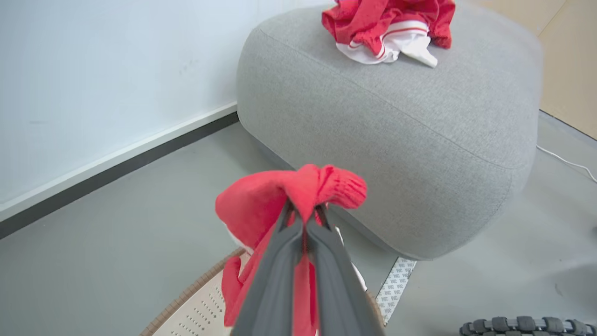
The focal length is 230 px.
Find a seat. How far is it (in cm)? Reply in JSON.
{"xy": [396, 139], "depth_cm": 33.3}
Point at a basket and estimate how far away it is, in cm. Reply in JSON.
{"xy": [200, 308], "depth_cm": 29.6}
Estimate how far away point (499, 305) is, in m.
0.494
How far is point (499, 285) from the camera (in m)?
0.524
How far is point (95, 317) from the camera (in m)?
0.384
